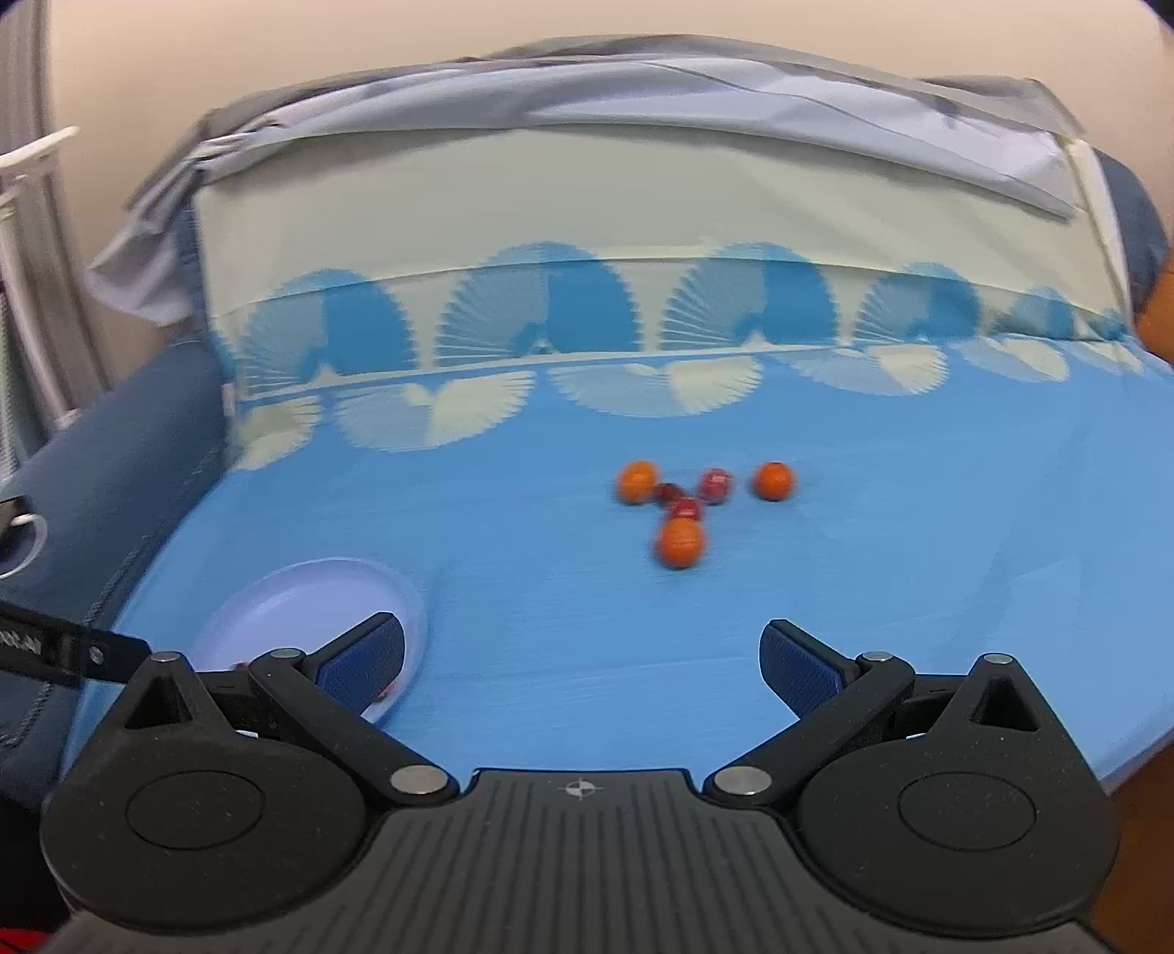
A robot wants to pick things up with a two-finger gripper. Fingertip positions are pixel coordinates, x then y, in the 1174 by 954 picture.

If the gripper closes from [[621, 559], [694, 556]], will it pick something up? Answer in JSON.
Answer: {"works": false, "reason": "finger_hits_object"}

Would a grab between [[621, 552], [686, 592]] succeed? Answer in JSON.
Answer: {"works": false, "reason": "misses"}

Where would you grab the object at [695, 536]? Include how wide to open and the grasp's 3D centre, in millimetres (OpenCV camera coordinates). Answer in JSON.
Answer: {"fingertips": [[643, 550], [716, 550]], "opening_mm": 58, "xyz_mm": [77, 47, 431]}

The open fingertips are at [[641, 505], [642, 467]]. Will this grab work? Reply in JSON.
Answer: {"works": true}

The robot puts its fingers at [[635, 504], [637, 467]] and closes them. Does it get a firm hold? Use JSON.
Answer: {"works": true}

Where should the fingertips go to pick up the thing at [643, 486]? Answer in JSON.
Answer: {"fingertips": [[612, 489], [665, 484]]}

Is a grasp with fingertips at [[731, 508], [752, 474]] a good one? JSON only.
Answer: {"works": false, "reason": "slips"}

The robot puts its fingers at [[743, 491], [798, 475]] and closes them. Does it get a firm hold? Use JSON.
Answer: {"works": true}

